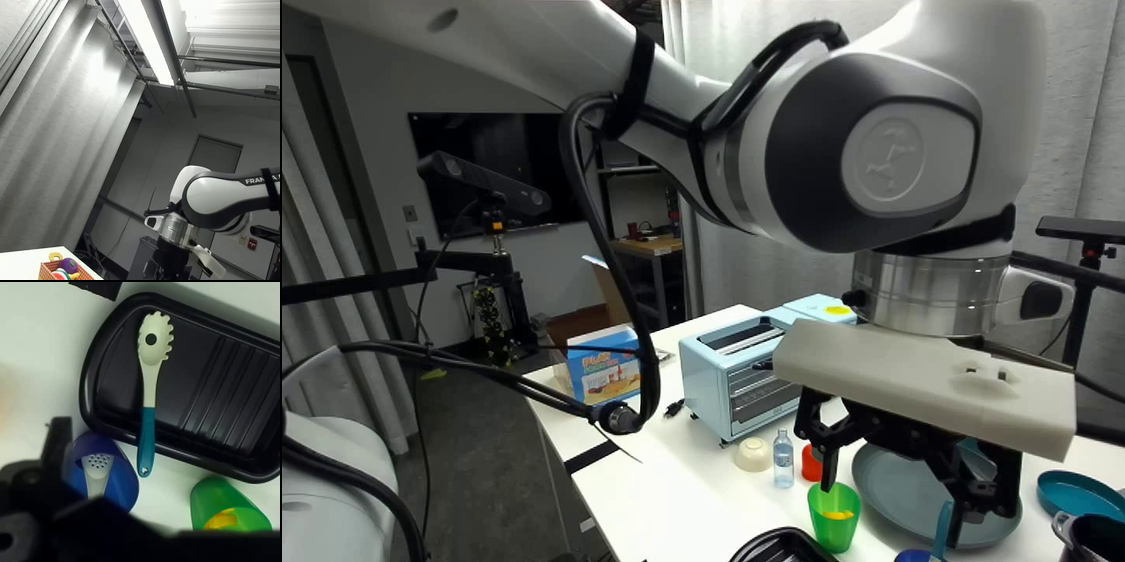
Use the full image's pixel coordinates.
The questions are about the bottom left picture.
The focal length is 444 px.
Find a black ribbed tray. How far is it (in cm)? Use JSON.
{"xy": [230, 393], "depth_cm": 48.2}
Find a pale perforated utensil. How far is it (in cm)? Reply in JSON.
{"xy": [97, 468], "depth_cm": 42.6}
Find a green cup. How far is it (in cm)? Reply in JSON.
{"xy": [217, 498], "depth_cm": 45.7}
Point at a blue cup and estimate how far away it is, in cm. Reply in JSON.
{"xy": [121, 481], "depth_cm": 42.9}
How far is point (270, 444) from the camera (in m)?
0.495
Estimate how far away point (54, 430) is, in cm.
14.3
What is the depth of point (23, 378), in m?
0.465
